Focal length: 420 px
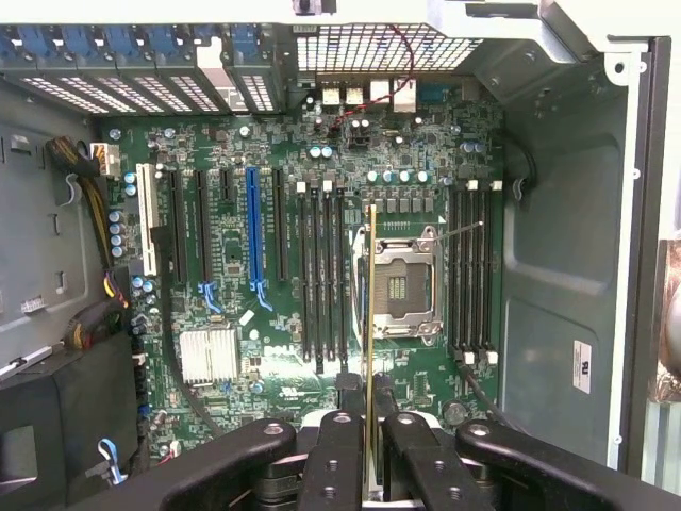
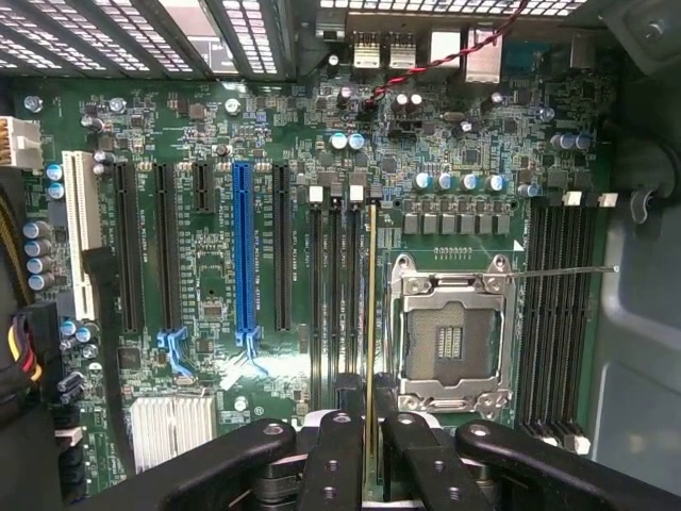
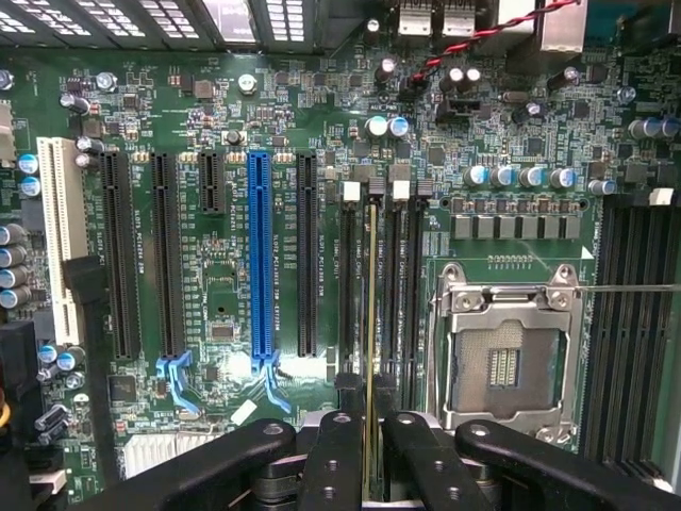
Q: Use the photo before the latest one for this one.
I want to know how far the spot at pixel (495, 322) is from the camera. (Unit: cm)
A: 24.6 centimetres
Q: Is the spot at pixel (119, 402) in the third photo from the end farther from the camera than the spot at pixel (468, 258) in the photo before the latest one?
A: yes
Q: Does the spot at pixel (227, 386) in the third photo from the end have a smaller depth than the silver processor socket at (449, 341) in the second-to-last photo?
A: no
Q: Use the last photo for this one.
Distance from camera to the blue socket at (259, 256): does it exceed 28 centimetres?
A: no
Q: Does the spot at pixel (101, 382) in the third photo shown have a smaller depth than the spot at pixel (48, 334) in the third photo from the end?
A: yes
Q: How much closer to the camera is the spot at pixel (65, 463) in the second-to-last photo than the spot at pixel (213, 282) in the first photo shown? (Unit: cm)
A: 11.0 centimetres
